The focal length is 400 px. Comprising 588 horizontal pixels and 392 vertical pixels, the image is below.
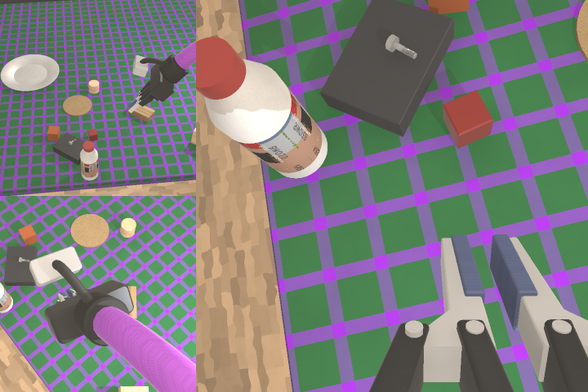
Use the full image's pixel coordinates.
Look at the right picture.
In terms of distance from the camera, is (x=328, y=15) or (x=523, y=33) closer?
(x=523, y=33)

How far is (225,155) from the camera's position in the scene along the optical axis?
1.29 metres

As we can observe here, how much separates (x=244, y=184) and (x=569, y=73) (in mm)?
1114

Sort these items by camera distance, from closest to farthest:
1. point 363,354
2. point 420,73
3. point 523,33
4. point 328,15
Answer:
point 363,354 < point 420,73 < point 523,33 < point 328,15

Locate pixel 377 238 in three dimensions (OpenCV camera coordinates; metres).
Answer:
(-0.011, 0.032, 0.309)

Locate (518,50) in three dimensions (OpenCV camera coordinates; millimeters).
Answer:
(104, -120, 330)

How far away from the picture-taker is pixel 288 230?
0.32 metres

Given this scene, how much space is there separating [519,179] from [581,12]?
14.9cm

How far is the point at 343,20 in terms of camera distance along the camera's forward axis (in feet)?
1.19

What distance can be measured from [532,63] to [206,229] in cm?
115.9

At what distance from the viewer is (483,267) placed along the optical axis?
292 mm

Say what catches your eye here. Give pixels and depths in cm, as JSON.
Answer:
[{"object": "bolt", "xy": [394, 45], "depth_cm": 31.0}, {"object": "block", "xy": [467, 119], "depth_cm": 29.2}, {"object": "box", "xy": [384, 73], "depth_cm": 31.5}, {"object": "bottle", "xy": [254, 108], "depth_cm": 23.4}]

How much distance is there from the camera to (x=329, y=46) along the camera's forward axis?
1.173 feet

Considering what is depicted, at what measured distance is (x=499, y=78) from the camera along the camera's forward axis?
326 millimetres

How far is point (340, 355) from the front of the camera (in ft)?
0.96

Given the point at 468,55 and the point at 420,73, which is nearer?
the point at 420,73

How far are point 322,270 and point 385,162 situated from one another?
97 millimetres

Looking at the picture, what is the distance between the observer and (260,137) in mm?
251
